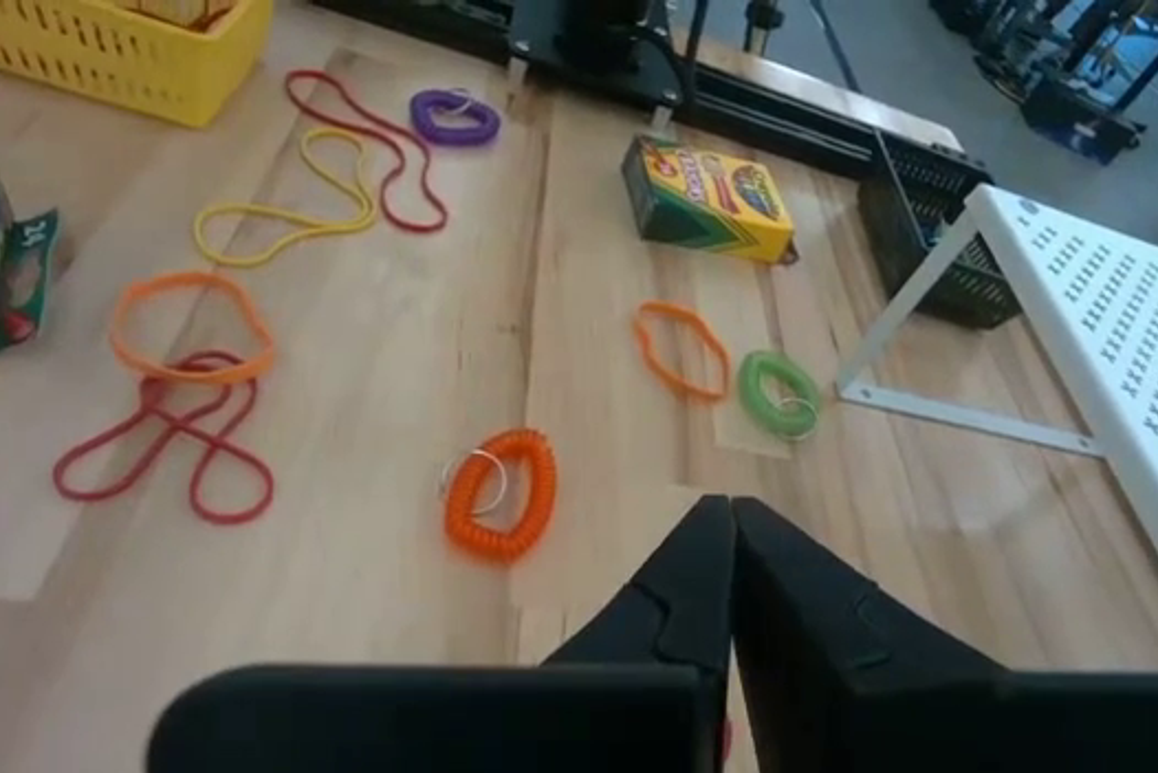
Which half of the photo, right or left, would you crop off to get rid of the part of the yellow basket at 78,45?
Left
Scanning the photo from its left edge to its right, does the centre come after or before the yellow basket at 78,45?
After
